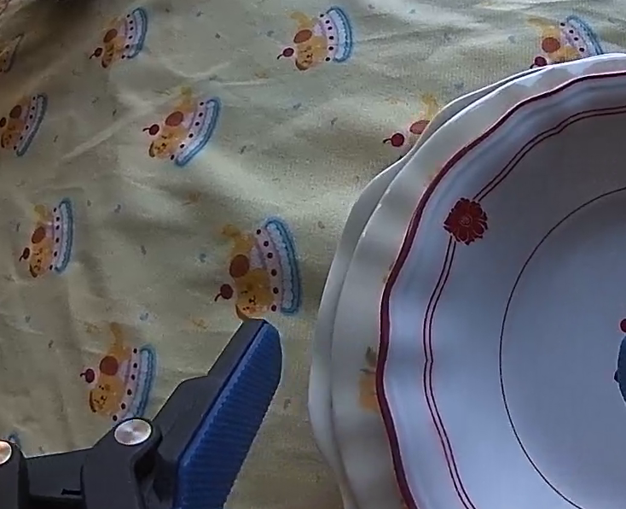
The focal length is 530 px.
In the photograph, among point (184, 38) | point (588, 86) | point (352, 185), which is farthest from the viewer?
point (184, 38)

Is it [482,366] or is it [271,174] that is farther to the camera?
[271,174]

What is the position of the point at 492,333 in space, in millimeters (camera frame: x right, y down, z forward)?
(50, 23, 141)

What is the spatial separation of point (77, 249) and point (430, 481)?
0.599 feet

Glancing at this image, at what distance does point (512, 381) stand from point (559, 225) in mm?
49

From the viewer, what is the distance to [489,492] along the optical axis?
11.8 cm

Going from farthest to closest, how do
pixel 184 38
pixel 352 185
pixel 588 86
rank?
pixel 184 38 → pixel 352 185 → pixel 588 86

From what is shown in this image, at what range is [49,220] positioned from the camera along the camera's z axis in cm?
23.7

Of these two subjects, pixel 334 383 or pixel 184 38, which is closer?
pixel 334 383

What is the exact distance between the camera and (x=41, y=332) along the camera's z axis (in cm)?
21.9

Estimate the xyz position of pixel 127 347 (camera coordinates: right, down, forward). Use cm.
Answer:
(-7.7, 3.9, 20.5)

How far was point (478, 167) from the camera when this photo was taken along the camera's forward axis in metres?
0.138

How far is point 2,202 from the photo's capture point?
25.1cm

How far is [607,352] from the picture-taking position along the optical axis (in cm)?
13.6

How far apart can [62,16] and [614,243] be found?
0.338m

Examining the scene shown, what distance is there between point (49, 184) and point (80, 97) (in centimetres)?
5.0

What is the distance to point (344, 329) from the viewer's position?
145 mm

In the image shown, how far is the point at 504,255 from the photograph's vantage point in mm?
141

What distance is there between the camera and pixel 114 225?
0.734 ft

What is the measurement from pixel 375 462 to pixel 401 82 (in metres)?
0.154

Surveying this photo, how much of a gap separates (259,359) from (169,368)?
0.319ft

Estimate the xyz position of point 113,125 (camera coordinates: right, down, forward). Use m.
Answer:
(-0.101, -0.059, 0.242)

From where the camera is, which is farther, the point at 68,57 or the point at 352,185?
the point at 68,57
